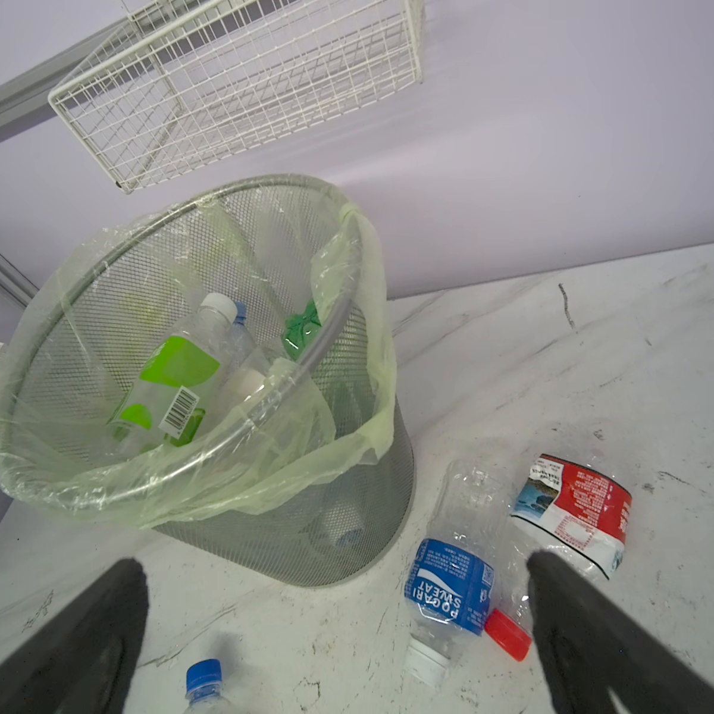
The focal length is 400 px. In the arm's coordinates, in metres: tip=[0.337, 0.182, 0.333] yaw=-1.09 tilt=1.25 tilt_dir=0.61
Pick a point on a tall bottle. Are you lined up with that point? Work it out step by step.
Tall bottle: pixel (451, 573)
Going straight down, the gripper lands at: (487, 705)
Gap right in the picture ≈ -0.002 m
Gap up in the picture ≈ 0.069 m
Picture right, in the arm's axes = (cos(yaw), sin(yaw)) = (cos(-1.09), sin(-1.09)) = (0.462, -0.887)
Picture up, in the arm's axes = (-sin(yaw), cos(yaw)) = (0.887, 0.462)
Move = gap right × picture right + gap up × picture up = -0.002 × (0.462, -0.887) + 0.069 × (0.887, 0.462) = (0.060, 0.034) m
Goal = tip + move = (0.337, 0.182) + (0.060, 0.034) = (0.397, 0.216) m
Length of the move = √(0.060² + 0.034²) = 0.069 m
Lined up (within 0.02 m)? 0.069 ≥ 0.02, so no
